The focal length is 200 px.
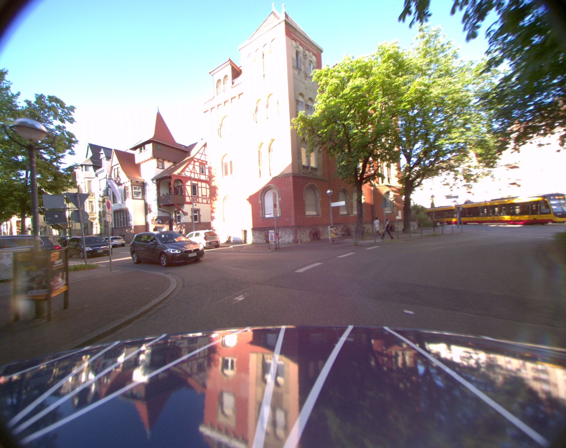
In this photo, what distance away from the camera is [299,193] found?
15428 mm

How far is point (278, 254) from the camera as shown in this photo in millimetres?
11869

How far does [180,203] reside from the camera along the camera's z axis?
1067 inches

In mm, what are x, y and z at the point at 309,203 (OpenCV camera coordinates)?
(2113, -1863, 16486)

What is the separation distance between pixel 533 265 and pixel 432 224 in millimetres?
20755

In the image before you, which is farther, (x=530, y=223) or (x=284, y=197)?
(x=530, y=223)

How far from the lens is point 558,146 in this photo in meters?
9.60

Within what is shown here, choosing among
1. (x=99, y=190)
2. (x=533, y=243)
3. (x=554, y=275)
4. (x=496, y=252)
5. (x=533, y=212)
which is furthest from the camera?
(x=99, y=190)

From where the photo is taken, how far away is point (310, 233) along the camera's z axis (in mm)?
16043

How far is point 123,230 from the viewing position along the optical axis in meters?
29.8

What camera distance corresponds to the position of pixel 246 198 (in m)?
17.6

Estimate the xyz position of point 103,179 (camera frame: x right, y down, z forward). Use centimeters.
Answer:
(-2977, -758, 3270)

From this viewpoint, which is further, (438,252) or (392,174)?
(392,174)

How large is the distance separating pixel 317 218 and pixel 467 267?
10.8 m

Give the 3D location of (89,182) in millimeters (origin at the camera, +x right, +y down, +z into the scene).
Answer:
(-33156, -7499, 33931)

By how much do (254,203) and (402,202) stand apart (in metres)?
17.0

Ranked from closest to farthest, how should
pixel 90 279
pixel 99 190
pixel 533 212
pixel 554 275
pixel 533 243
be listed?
1. pixel 554 275
2. pixel 90 279
3. pixel 533 243
4. pixel 533 212
5. pixel 99 190

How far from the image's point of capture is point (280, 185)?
15499mm

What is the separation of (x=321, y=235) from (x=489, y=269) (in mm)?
11104

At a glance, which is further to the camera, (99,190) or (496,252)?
(99,190)

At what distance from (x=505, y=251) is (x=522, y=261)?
262 centimetres

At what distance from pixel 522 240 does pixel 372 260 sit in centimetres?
1193

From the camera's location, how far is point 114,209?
30995 millimetres
